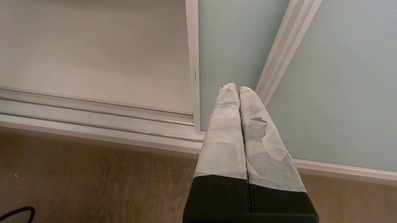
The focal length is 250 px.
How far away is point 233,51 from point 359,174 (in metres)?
0.572

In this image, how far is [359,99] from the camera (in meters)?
0.354

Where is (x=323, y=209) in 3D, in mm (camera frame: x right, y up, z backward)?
(331, -258, -637)

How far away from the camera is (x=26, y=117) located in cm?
69.3

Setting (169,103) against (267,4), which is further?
(169,103)

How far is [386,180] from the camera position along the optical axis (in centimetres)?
64.8

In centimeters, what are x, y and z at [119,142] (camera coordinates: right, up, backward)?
(-21.2, -8.5, -68.9)

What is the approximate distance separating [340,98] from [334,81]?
0.052 meters

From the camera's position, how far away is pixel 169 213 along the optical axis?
65.1 cm

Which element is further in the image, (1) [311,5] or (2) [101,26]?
(2) [101,26]

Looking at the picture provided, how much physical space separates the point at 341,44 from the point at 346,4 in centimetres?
5.7

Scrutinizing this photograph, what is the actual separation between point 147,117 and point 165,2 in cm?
41.3

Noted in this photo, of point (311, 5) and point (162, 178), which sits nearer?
point (311, 5)

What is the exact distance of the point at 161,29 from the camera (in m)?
0.792

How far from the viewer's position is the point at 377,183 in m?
0.663

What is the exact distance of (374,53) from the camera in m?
0.267

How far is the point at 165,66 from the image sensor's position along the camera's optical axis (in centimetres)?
74.1
